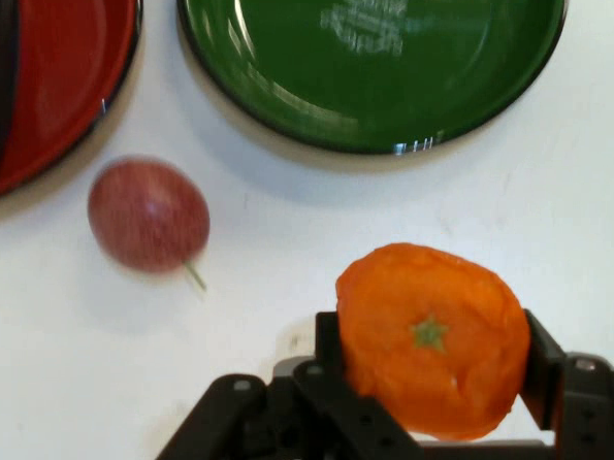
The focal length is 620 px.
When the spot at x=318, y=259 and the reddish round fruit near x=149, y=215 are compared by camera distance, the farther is the spot at x=318, y=259.
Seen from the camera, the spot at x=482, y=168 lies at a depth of 14.6 inches.
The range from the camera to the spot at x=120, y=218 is 12.2 inches.
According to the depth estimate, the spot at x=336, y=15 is 15.4 inches from the camera.
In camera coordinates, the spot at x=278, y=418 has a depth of 5.0 inches.
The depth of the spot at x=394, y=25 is 15.3 inches.
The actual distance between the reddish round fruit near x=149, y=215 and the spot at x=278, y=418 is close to 7.9 inches.
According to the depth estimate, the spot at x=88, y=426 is 13.4 inches from the camera.
